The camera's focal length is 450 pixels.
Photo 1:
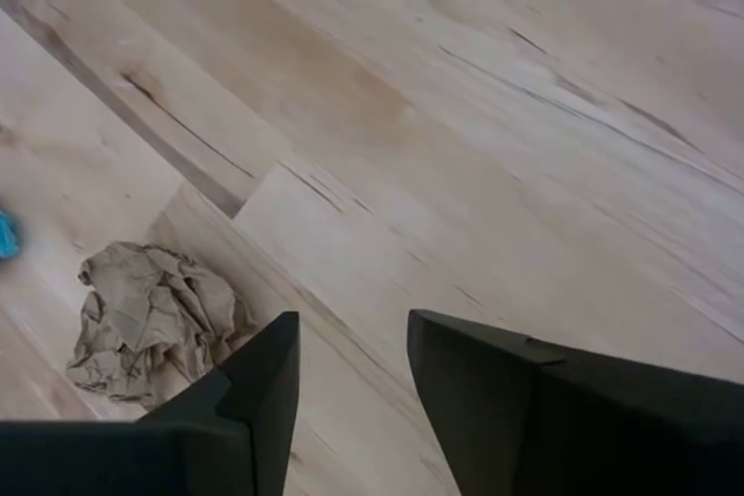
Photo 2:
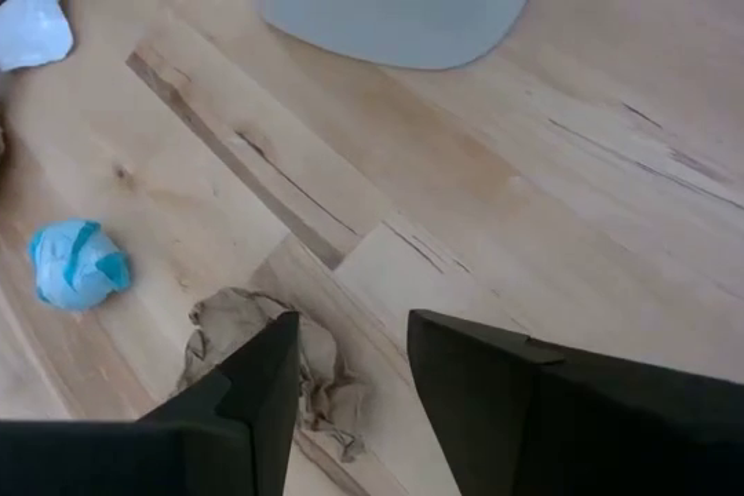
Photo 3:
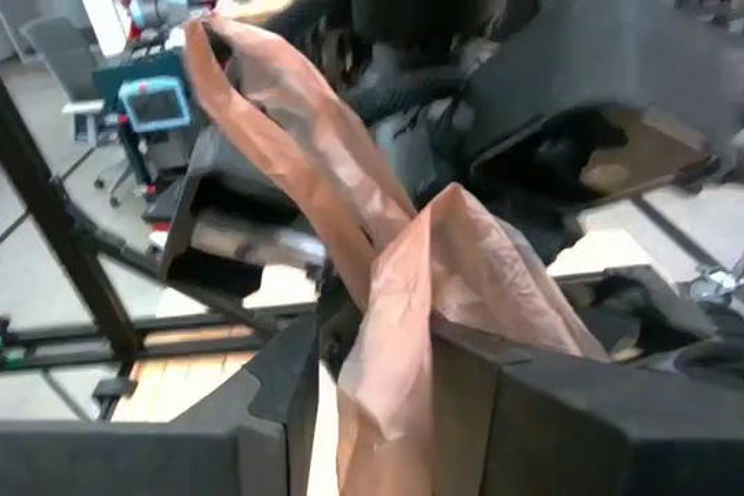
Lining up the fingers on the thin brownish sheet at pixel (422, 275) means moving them 0.5 inches right and 0.7 inches up.
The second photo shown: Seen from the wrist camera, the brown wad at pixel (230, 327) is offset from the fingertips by 1.9 inches left.
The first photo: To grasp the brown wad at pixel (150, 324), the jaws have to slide left.
